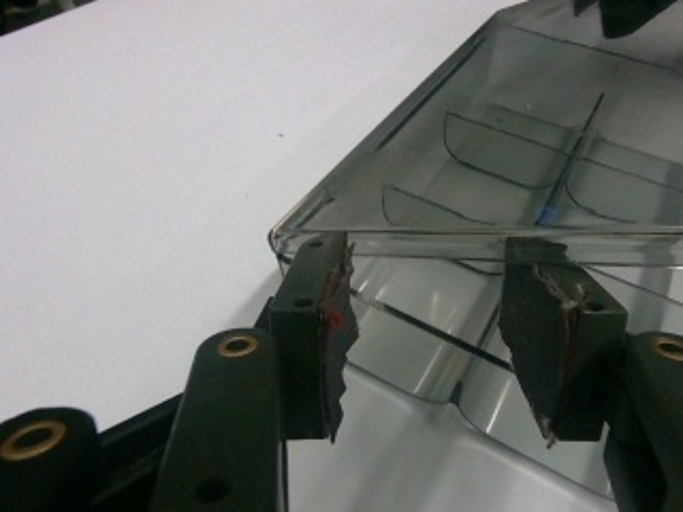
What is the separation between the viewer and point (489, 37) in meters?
0.219

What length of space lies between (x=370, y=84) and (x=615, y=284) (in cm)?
18.2

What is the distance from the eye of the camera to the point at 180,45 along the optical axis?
12.65 inches

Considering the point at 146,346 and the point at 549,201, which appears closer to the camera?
the point at 146,346

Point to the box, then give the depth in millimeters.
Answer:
(573, 137), 235 millimeters

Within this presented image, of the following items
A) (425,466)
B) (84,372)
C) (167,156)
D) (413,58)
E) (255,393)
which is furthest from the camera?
(413,58)

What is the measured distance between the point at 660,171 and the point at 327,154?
16.7cm

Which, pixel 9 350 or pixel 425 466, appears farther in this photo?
pixel 9 350

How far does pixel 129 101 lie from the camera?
27.8cm

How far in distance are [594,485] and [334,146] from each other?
185mm

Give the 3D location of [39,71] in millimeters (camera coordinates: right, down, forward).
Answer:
(-186, -115, 305)

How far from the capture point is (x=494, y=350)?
0.158m

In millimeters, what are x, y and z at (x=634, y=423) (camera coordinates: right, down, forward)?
(43, 25, 64)

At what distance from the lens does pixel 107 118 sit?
267mm

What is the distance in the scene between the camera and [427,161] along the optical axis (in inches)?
8.57

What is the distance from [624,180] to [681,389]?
0.615 ft

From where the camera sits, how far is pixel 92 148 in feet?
0.820

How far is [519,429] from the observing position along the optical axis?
140 millimetres
